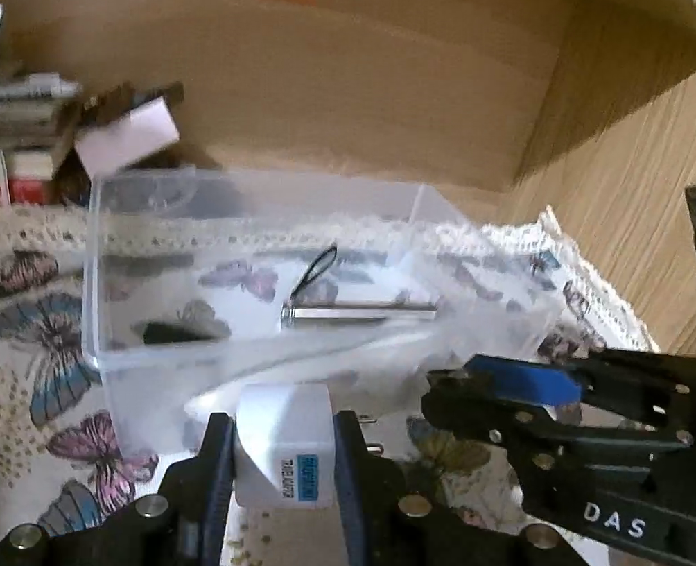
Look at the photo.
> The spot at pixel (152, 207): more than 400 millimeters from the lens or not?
No
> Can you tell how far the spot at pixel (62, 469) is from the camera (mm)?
~145 millimeters
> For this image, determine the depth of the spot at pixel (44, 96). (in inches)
~7.5 inches
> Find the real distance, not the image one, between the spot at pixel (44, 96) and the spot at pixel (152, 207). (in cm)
~10.8 centimeters
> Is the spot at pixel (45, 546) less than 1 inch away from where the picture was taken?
No
